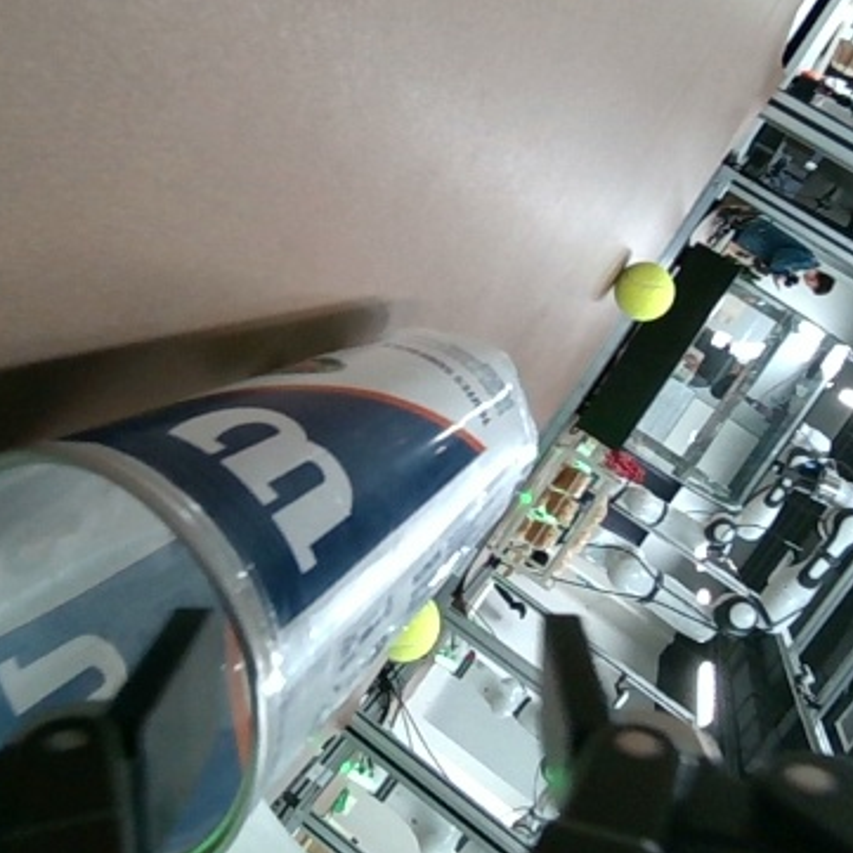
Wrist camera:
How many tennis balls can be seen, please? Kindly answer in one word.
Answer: Two
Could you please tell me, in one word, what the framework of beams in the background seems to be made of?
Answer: Metal
Give the distance from the end effector fingertips to the can at (308, 476). Reply in plain English.
Answer: The gap between the jaw tips and the can at (308, 476) is about 4cm.
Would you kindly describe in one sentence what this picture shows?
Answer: Seen at a tilt past dark gripper fingers, a shiny cylindrical container with a blue, white and orange label lies near yellow-green balls on a pale surface, with white robot arms, metal frames and a person in the background.
